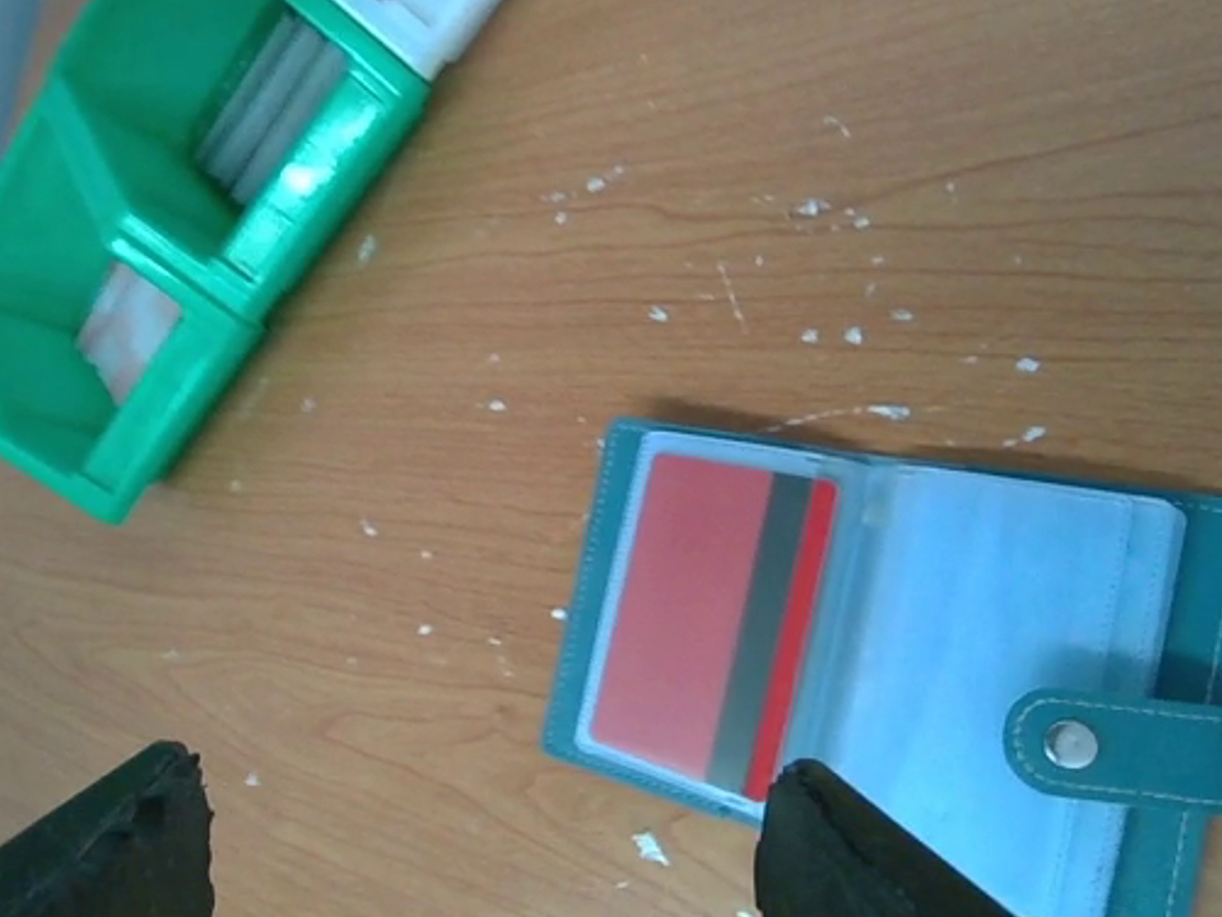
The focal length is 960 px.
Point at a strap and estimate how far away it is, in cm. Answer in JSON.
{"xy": [1145, 752], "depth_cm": 18.7}
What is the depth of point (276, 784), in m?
0.38
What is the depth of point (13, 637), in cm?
53.2
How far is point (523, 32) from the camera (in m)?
0.37
